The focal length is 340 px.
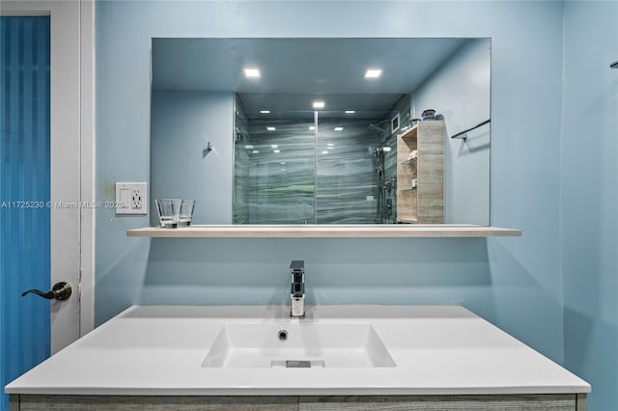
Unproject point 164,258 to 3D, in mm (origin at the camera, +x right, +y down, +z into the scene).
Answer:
(-557, 203, 1305)

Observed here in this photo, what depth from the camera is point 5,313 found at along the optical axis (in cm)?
123

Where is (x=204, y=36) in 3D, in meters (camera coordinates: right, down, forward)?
(-0.40, -0.65, 1.30)

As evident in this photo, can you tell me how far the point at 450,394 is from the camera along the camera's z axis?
75 cm

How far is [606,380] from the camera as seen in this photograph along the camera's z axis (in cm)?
115

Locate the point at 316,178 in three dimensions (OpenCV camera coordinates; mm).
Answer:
(27, -99, 1267)

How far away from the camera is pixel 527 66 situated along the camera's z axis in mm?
1311

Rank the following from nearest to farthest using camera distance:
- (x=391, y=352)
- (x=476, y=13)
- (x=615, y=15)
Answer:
(x=391, y=352), (x=615, y=15), (x=476, y=13)

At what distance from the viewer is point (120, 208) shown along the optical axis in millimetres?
1290

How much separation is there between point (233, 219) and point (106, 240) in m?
0.49

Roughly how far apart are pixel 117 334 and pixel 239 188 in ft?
2.01

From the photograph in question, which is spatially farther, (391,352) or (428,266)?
(428,266)

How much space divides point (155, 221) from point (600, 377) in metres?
1.69

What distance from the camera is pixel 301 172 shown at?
1.27 meters

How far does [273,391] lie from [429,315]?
70 centimetres

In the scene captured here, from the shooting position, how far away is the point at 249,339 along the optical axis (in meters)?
1.15

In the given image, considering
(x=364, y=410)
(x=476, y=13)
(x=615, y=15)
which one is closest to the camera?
(x=364, y=410)

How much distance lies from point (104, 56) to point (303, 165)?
0.87 meters

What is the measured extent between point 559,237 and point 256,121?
49.4 inches

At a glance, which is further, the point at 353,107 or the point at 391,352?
the point at 353,107

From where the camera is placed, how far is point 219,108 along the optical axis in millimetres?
1289

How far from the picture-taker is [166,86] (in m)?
1.29

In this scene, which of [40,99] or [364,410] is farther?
[40,99]
